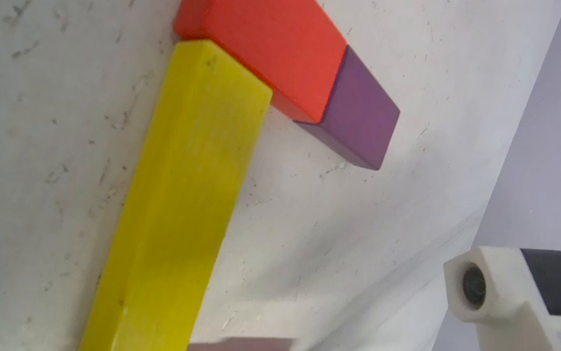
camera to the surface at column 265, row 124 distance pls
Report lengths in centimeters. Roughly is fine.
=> 13 cm
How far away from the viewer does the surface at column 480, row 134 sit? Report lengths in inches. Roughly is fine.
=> 14 in
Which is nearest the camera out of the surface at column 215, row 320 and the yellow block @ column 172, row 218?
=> The yellow block @ column 172, row 218
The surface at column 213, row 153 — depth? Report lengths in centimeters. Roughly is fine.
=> 10 cm
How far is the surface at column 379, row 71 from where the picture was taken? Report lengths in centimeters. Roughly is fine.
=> 19 cm
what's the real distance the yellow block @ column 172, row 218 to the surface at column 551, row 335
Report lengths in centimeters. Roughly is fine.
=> 17 cm
